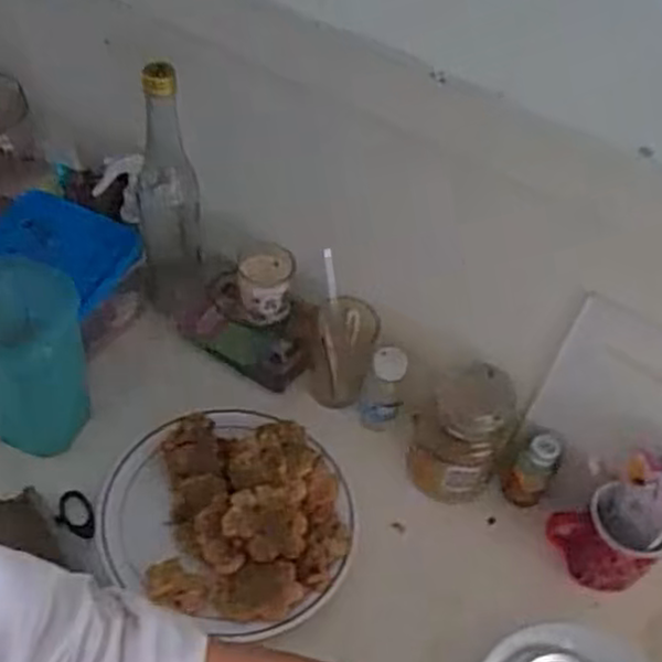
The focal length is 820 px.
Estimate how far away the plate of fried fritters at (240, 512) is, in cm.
71.3
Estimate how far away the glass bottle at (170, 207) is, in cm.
77.2
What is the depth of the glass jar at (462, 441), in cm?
71.9
